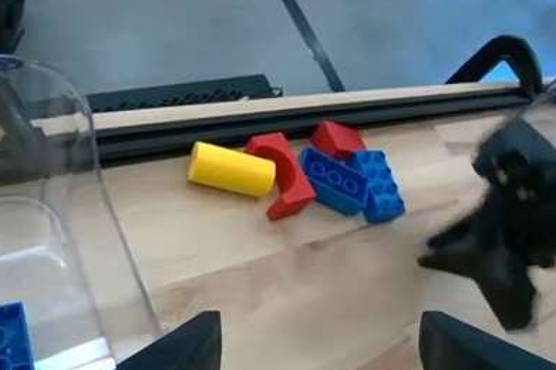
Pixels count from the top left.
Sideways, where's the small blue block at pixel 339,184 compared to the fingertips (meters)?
Right: 0.037 meters.
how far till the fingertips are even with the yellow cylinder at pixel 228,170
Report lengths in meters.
0.241 meters.
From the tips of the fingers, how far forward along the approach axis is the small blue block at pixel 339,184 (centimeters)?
28.3 centimeters.
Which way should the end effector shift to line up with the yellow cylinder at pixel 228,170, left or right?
Left.
